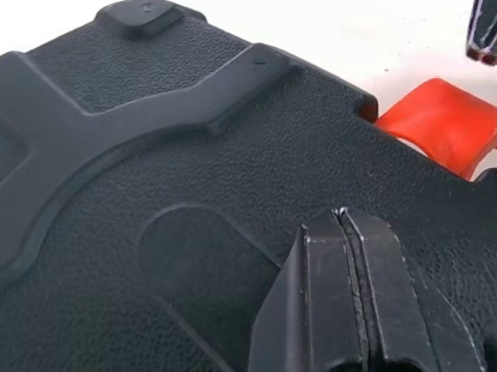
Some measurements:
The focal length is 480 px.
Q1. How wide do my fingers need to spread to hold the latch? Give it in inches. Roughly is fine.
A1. 1 inch

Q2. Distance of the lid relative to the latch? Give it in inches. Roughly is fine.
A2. 3 inches

